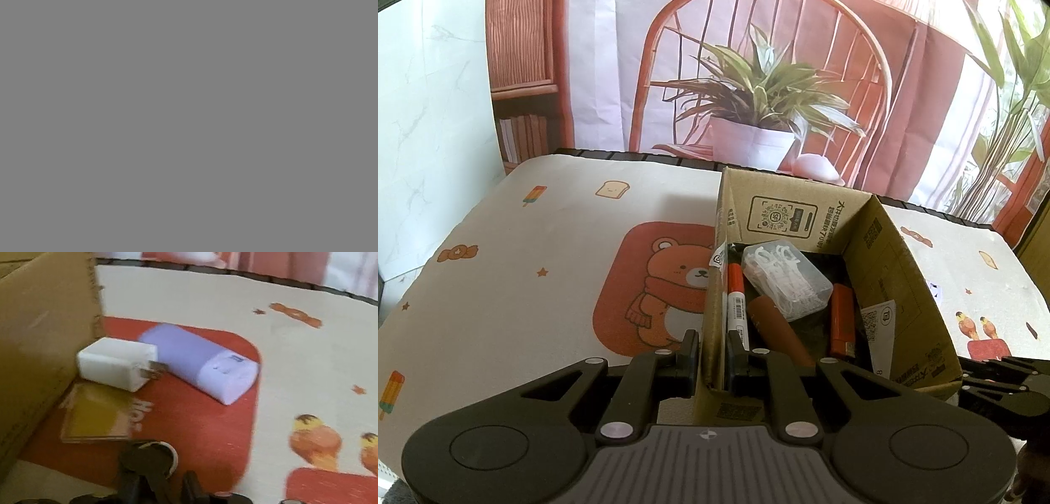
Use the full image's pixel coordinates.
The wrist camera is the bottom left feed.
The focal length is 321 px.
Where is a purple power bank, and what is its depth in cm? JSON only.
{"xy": [202, 361], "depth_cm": 22.0}
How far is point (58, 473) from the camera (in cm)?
18.2
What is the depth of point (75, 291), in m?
0.210
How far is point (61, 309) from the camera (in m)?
0.200
